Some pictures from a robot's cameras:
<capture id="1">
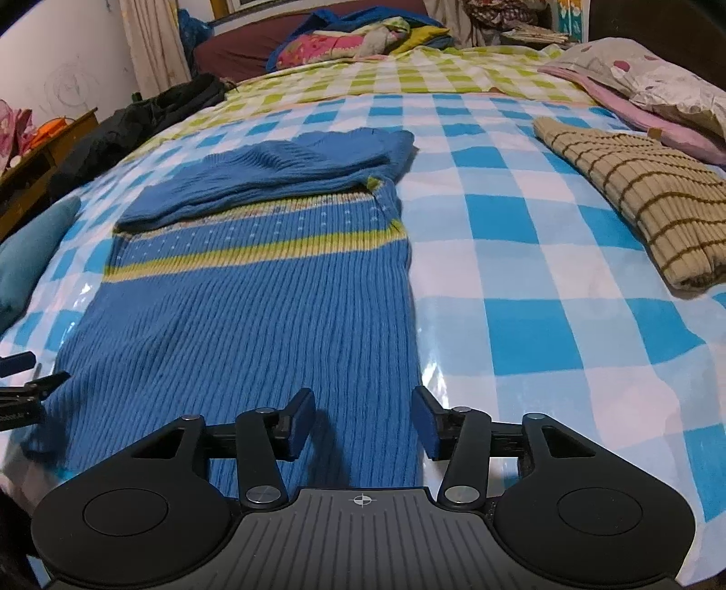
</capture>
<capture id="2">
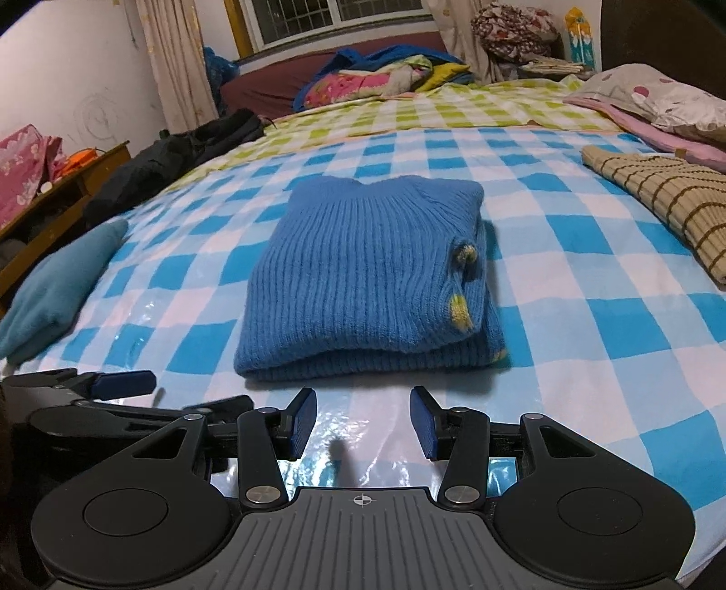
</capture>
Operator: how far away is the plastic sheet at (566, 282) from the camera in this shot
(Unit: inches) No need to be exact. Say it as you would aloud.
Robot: Nine inches.
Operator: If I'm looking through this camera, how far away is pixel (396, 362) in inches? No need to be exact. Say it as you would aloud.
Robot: Eight inches.
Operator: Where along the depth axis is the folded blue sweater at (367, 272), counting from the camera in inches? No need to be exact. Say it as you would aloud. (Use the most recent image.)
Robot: Eight inches.
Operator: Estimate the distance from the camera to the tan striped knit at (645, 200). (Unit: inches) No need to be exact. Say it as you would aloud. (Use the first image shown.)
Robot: Eight inches.
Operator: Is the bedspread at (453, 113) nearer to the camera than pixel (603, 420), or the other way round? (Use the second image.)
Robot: Pixel (603, 420).
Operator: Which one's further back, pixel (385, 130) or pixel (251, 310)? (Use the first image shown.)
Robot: Pixel (385, 130).
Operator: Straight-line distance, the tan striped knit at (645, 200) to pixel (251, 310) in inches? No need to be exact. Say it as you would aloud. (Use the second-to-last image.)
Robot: Thirteen inches.
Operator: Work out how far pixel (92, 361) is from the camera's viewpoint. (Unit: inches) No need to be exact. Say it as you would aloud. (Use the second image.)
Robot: Eleven inches.
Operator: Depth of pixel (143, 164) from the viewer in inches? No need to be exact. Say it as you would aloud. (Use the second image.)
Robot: Thirty-one inches.
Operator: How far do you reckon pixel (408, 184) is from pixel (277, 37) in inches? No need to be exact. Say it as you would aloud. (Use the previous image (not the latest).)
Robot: Eighty-five inches.
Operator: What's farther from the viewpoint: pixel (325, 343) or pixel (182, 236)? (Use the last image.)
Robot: Pixel (182, 236).
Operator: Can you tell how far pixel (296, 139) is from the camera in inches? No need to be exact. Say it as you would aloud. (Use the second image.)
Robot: Thirty-one inches.
